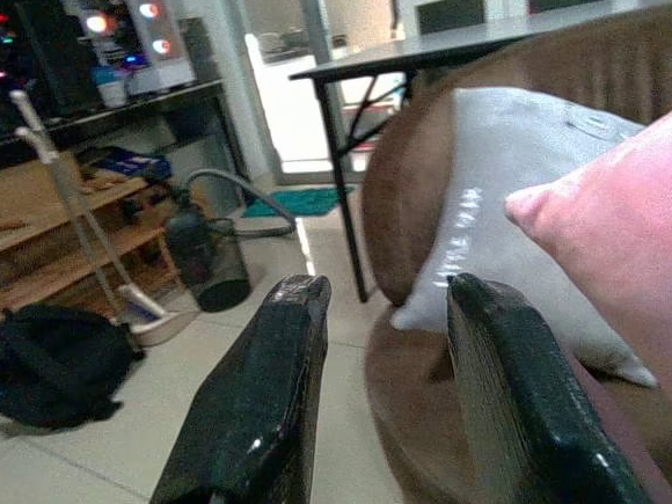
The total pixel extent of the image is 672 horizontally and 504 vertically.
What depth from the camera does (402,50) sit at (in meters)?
1.168

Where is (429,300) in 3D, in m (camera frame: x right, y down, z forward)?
(0.104, 0.054, 0.524)

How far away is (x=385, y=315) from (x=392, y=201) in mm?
189

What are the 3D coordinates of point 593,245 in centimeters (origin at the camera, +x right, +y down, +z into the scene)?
(16.8, -0.4, 30.2)

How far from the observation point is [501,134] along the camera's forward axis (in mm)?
612

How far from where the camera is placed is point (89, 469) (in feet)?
3.632

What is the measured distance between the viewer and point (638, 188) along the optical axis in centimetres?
27.7

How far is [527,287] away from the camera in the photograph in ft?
1.611

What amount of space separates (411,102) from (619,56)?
0.327 metres

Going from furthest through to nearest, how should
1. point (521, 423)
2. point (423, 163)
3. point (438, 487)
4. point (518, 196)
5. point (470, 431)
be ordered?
point (423, 163)
point (438, 487)
point (518, 196)
point (470, 431)
point (521, 423)

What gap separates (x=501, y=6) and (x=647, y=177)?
1416mm

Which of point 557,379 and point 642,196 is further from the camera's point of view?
point 642,196

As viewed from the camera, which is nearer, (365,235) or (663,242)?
(663,242)

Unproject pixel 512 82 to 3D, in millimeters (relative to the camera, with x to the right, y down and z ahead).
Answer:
(293, -279, 766)

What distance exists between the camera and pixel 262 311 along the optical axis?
80 millimetres

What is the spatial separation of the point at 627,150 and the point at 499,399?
29.1cm

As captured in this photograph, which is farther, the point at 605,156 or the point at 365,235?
the point at 365,235

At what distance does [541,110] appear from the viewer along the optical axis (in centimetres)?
62.7

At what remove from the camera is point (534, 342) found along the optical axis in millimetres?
69

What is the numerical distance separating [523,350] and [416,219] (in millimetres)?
629

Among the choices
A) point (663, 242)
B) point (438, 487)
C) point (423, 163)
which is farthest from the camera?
point (423, 163)

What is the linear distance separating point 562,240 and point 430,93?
0.527m

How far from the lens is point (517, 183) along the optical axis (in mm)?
561
